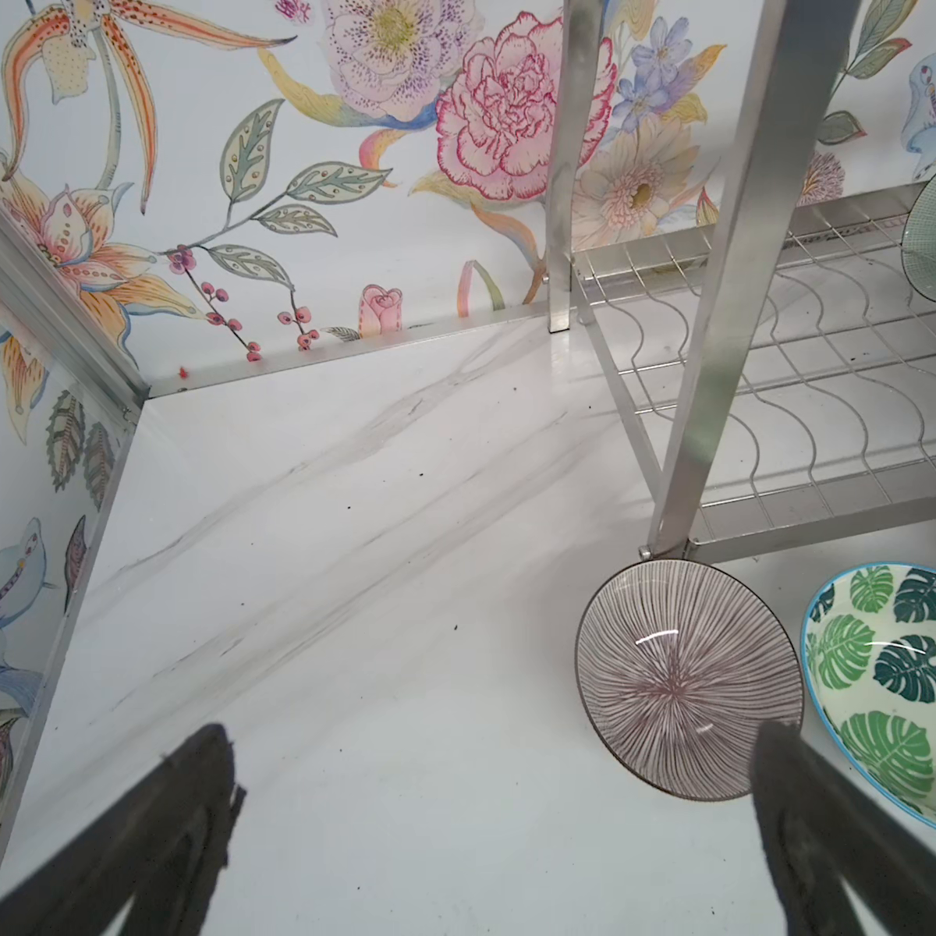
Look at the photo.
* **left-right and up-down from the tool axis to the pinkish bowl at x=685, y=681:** 12 centimeters to the right and 16 centimeters down.
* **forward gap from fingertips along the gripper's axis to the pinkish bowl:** 16 centimeters.
